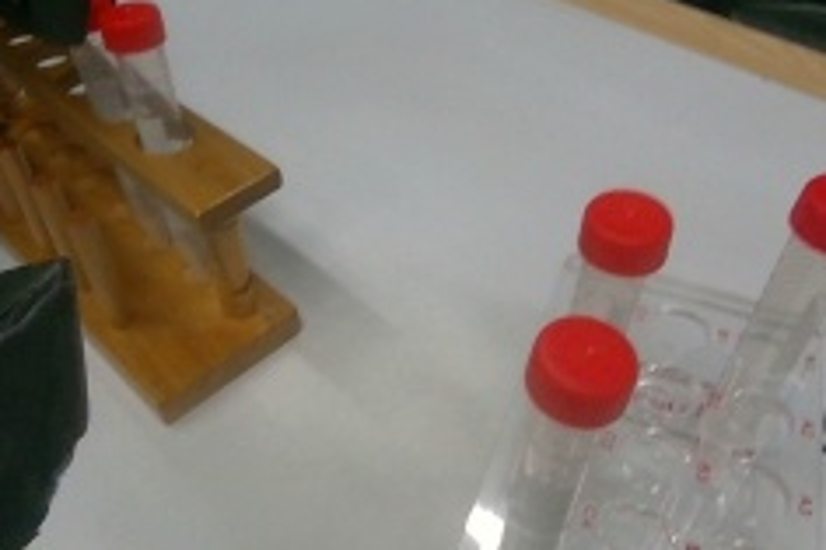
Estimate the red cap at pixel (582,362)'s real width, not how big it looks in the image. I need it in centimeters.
2.0
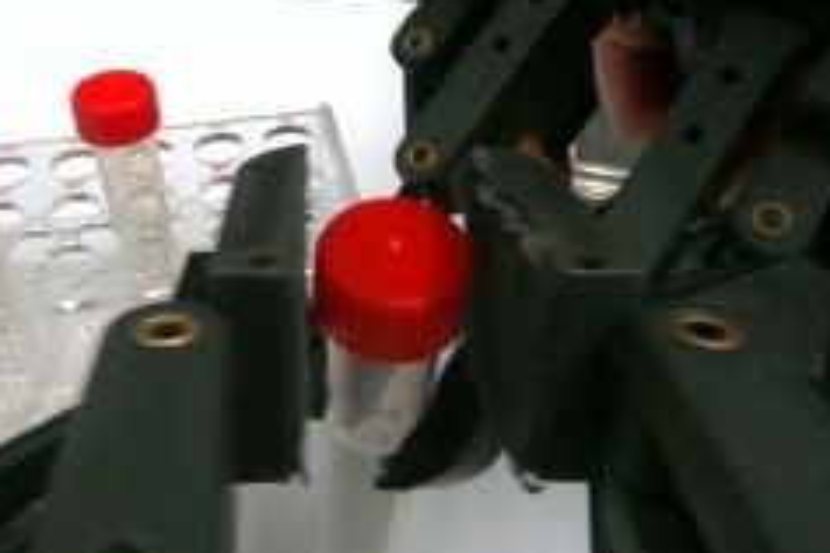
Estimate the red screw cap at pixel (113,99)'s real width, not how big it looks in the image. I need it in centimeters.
1.9
